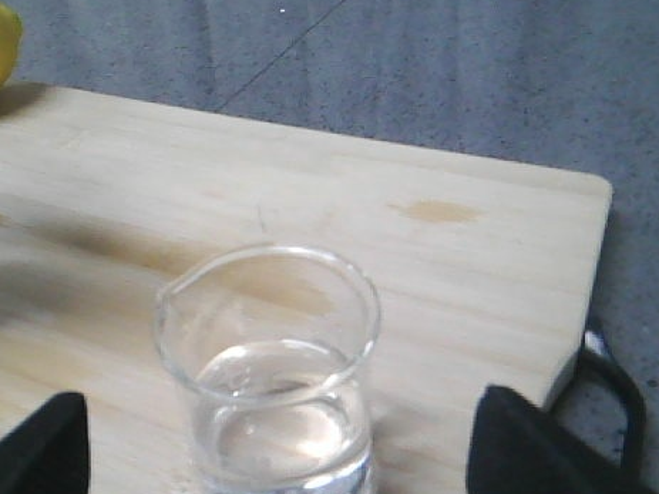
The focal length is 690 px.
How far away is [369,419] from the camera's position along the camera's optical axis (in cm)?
19.4

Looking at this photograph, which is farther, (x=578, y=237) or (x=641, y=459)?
(x=578, y=237)

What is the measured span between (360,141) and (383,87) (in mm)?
99

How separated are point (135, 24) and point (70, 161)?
23.3 centimetres

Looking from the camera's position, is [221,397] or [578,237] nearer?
[221,397]

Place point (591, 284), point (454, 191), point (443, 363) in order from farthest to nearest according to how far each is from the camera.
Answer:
point (454, 191) > point (591, 284) > point (443, 363)

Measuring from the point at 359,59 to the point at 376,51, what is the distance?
15 mm

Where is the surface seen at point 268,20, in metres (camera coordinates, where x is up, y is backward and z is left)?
(0.166, -0.510, 0.045)

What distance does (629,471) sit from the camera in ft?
0.64

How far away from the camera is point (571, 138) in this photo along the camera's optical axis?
35.4 centimetres

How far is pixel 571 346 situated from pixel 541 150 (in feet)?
0.50

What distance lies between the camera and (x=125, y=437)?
0.20m

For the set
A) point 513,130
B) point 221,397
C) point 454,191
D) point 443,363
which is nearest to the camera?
point 221,397

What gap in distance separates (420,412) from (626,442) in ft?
0.19

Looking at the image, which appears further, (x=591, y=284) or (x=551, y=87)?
(x=551, y=87)

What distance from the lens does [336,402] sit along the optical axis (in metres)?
0.18

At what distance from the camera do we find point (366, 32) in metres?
0.48

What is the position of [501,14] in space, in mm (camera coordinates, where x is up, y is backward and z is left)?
(160, -491, -118)

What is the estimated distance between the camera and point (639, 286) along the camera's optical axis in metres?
0.27

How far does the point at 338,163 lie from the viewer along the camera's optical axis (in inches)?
12.26

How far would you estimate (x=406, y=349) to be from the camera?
8.62 inches

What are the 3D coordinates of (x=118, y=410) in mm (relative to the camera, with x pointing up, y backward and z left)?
(-48, -203, 62)
